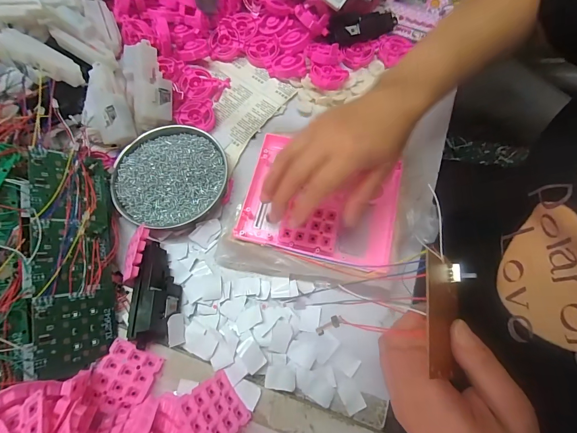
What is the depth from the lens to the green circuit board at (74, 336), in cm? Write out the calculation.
Edge pixels: (110, 281), (37, 378)
Real span parallel to the image plane ≈ 11.5 cm
Span in pixels = √((110 - 37)² + (378 - 281)²) = 121 px
Focal length ≈ 310 px
Depth = focal length · real span / span in pixels = 310 · 11.5 / 121 = 29.5 cm
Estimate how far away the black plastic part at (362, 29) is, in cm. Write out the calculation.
Edge pixels: (328, 31), (397, 22)
Real span parallel to the image plane ≈ 10.0 cm
Span in pixels = √((397 - 328)² + (31 - 22)²) = 70 px
Depth = focal length · real span / span in pixels = 310 · 10.0 / 70 = 44.3 cm
